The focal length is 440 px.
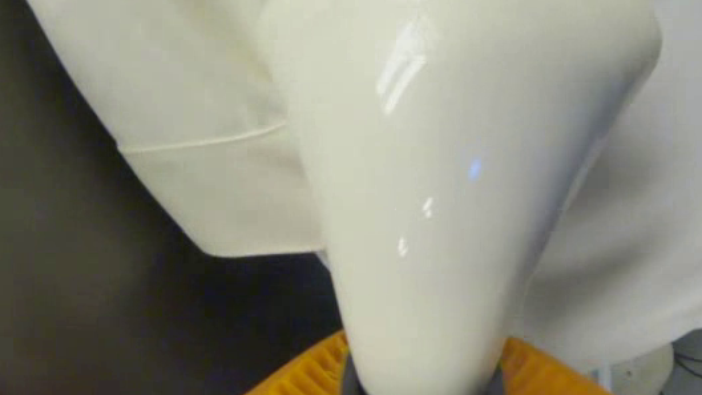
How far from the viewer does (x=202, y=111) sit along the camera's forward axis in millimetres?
181

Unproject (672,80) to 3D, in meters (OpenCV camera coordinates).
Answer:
(0.138, -0.056, 0.145)

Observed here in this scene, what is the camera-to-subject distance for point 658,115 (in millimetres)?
154

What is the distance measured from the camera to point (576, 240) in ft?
0.598

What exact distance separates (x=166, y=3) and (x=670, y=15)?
21.2cm

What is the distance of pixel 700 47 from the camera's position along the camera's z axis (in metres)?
0.135

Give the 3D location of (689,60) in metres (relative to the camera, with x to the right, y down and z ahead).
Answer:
(0.146, -0.066, 0.139)

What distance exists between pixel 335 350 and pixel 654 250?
0.526 ft

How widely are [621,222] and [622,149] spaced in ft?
0.136

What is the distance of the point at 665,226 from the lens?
0.172 m

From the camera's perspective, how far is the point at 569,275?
0.188 meters

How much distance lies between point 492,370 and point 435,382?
1.7cm

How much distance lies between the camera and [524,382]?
101 mm

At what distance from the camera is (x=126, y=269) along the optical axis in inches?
8.71

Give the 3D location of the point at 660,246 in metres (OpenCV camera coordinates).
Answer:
(0.149, 0.033, 0.175)

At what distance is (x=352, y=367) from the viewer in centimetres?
11.9

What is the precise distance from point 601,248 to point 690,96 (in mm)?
93
